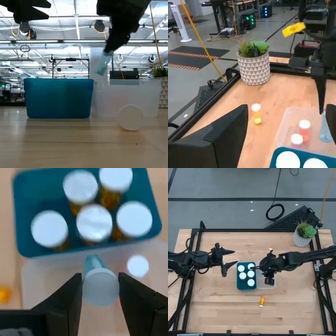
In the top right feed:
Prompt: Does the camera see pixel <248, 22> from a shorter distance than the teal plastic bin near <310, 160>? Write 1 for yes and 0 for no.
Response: 0

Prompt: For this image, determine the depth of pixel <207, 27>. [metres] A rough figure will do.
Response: Around 5.29 m.

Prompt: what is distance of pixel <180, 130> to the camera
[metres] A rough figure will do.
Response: It's about 0.46 m away.

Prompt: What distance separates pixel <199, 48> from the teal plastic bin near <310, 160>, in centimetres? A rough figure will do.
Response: ~390 cm

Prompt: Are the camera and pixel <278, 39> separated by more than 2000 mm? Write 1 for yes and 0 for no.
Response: 1

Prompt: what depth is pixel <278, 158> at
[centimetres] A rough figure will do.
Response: 28 cm from the camera.

